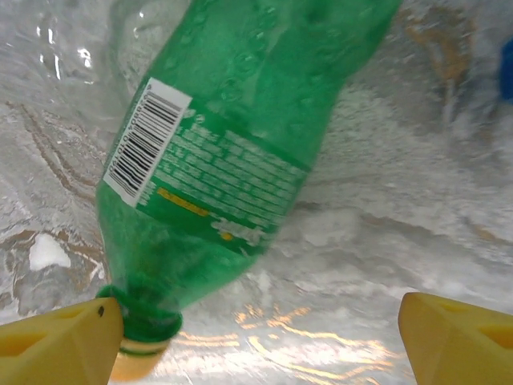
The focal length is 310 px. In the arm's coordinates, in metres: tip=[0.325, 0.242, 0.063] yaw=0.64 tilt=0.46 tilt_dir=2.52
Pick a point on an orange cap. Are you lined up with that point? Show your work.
Orange cap: at (138, 363)
Spot straight below the gripper: (275, 273)
Error right in the image: about -0.043 m
Error up in the image: about -0.021 m
Image right, in the arm's axes = (cos(yaw), sin(yaw)) = (cos(0.64), sin(0.64)) = (0.802, 0.597)
Image up, in the arm's axes = (-sin(yaw), cos(yaw)) = (-0.597, 0.802)
Move = error right * image right + error up * image up = -0.043 * (0.802, 0.597) + (-0.021) * (-0.597, 0.802) = (-0.022, -0.043) m
New position = tip + move = (0.325, 0.242) + (-0.022, -0.043) = (0.303, 0.199) m
Distance to move = sqrt((-0.022)^2 + (-0.043)^2) = 0.048 m
Lined up (within 0.02 m)? 0.048 >= 0.02, so no
